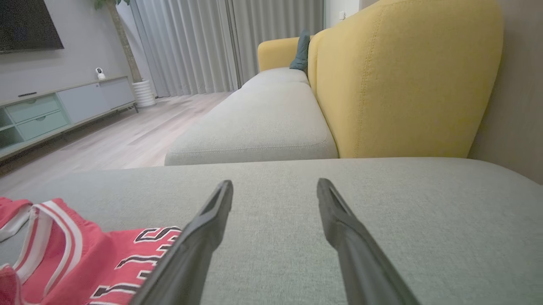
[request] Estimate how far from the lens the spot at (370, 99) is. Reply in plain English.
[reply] Somewhere near 0.48 m.
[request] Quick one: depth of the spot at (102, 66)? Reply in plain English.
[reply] I'd say 2.69 m.
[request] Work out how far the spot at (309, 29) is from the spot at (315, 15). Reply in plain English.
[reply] Close to 0.20 m.
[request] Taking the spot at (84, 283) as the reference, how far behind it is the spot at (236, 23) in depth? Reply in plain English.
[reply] By about 3.00 m.
